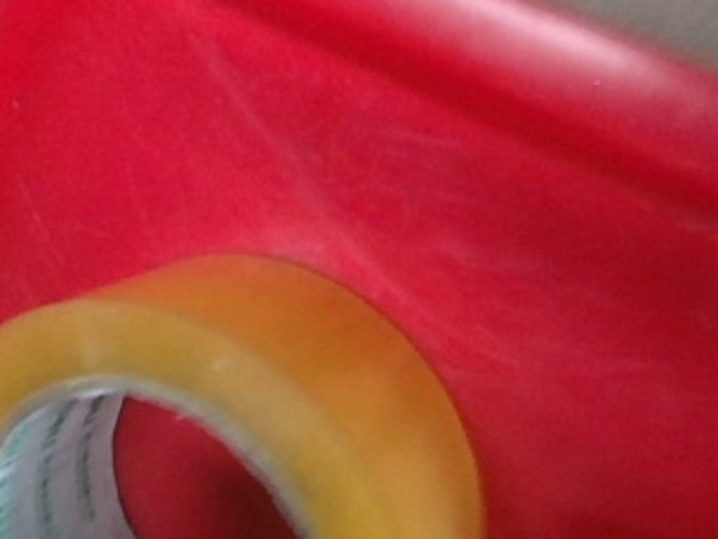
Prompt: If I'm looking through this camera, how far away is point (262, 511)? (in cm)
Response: 22.5 centimeters

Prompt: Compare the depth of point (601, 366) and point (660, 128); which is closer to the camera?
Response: point (660, 128)

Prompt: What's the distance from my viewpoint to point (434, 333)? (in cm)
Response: 20.0 centimeters

